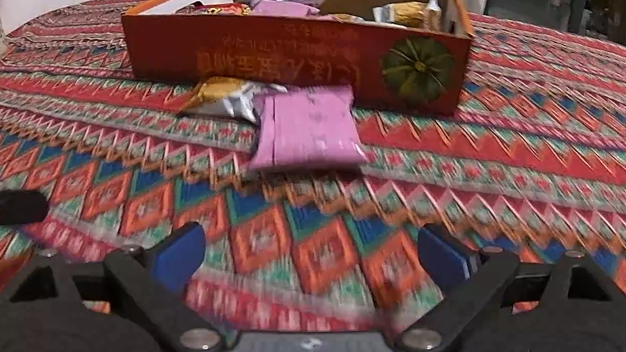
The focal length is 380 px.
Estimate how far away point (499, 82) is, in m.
0.357
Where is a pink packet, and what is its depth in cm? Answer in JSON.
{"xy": [307, 126], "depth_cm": 24.7}
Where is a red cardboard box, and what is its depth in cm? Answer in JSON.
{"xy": [397, 68], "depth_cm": 28.5}
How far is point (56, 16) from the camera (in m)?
0.668
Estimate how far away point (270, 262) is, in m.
0.178
